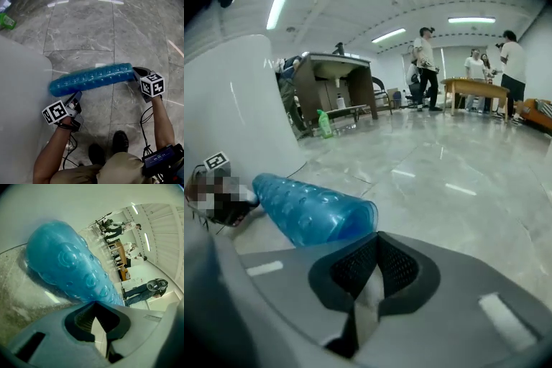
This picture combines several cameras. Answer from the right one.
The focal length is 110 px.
**Question:** Between the spot at (416, 198) and the spot at (460, 165), which is at greater depth? Reply in plain English.
**Answer:** The more distant is the spot at (460, 165).

**Question:** Let me know the depth of the spot at (332, 110). Report lengths in metres. Round it. Reply in plain English.
**Answer:** Close to 1.23m.

**Question:** Estimate the camera's range to the spot at (460, 234). Report lengths in metres. Round it. Reply in plain English.
**Answer:** 0.10m or so.

**Question:** What's the depth of the spot at (404, 124) in this frame in metres? Round it. Reply in plain English.
**Answer:** Looks like 0.71m.

**Question:** camera to the spot at (403, 195) distance pls
Report lengths in metres. Round it. Reply in plain English.
**Answer:** The spot at (403, 195) sits about 0.18m away.

**Question:** What is the depth value of the spot at (311, 183) in metres? Round it. Reply in plain English.
**Answer:** It's about 0.29m away.

**Question:** What distance separates the spot at (416, 198) from the spot at (332, 110) in metres? Round it. Reply in plain English.
**Answer:** Approximately 1.54m.

